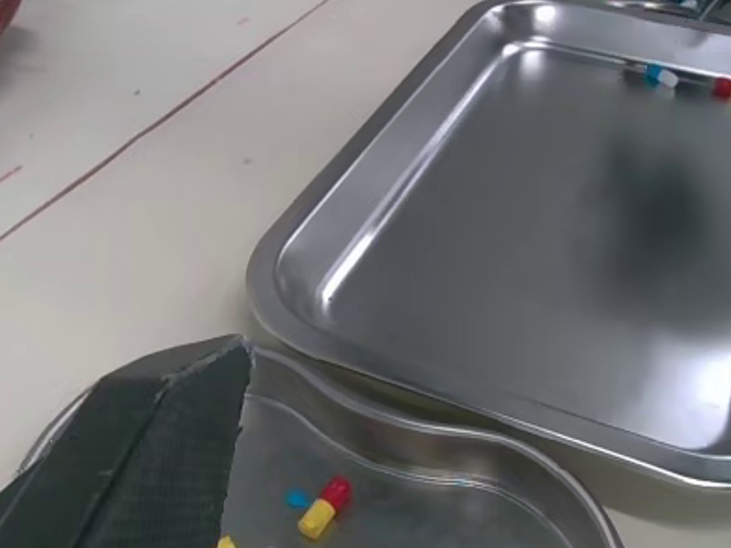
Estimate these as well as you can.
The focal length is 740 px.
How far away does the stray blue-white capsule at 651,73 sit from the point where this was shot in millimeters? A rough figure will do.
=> Its depth is about 409 mm.
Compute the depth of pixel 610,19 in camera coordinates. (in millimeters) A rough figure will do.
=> I'd estimate 423 mm.
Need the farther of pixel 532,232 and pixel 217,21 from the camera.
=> That would be pixel 217,21.
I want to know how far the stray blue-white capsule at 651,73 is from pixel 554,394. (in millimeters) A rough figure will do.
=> roughly 243 mm
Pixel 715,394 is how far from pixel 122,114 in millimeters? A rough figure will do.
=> Around 318 mm.
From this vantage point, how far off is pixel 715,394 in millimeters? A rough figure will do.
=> Around 247 mm.
